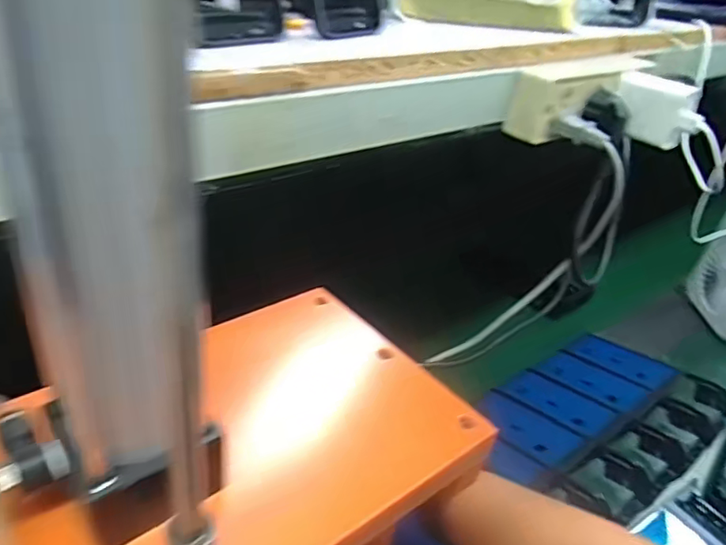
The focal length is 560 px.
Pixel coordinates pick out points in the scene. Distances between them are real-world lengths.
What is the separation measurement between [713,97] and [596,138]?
561mm

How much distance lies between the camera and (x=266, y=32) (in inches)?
14.44

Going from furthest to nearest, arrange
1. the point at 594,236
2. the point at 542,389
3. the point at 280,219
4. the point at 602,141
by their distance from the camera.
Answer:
the point at 542,389 > the point at 280,219 > the point at 594,236 > the point at 602,141

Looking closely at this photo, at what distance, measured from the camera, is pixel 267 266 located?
556mm

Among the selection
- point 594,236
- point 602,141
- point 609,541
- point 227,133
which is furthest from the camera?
point 594,236

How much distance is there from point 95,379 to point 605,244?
0.506 metres

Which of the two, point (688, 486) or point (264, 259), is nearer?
point (264, 259)

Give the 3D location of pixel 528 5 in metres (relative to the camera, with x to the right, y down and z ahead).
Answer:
(0.153, -0.249, 0.537)

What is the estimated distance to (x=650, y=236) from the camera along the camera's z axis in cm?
99.0

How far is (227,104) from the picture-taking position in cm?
28.8

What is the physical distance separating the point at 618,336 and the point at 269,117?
0.987 metres

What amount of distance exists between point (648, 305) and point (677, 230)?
170mm

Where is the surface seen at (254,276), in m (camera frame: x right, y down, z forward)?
(-0.110, 0.004, 0.556)

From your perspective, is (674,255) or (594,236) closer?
(594,236)

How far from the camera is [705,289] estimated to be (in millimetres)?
1061

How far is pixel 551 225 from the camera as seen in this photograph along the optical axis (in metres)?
0.504

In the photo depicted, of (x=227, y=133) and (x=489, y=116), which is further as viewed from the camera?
(x=489, y=116)

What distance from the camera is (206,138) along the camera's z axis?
0.287 m

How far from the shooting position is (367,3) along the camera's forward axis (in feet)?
1.418

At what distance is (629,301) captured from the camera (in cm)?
107.5

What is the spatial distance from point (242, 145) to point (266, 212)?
24.7cm

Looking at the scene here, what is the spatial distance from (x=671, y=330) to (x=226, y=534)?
41.33 inches

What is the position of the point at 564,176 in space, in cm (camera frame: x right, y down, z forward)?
(16.9, -8.1, 48.9)
